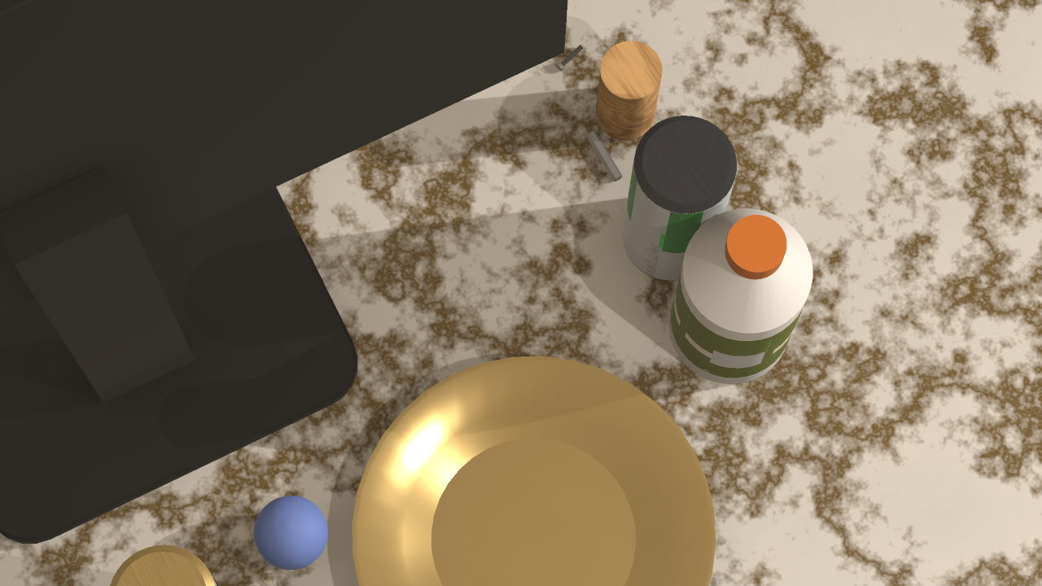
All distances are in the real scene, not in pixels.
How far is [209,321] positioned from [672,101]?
0.29 meters

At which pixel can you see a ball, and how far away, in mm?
(291,532), 1359 mm

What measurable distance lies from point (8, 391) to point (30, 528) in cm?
7.8

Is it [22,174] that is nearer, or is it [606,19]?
[22,174]

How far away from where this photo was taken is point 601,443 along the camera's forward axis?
1406 mm

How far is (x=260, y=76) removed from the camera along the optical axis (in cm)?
115.5

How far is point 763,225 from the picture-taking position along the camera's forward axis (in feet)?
4.21

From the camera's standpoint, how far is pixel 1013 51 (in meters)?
1.48

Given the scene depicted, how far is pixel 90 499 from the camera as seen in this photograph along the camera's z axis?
4.569ft

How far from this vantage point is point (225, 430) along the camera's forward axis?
140.4 centimetres

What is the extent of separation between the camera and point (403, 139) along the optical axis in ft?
4.79

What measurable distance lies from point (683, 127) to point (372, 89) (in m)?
0.18

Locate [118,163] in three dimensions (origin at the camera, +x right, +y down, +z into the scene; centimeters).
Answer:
(-18.4, -5.9, 117.1)

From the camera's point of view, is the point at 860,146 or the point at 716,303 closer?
the point at 716,303

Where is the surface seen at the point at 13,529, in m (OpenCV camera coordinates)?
(-0.274, 0.128, 1.388)

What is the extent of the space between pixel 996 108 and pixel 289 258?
1.352 ft

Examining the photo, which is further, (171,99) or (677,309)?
(677,309)

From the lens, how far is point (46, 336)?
55.79 inches

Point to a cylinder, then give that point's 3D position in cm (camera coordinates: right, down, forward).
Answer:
(628, 90), at (5.8, -11.0, 139.6)
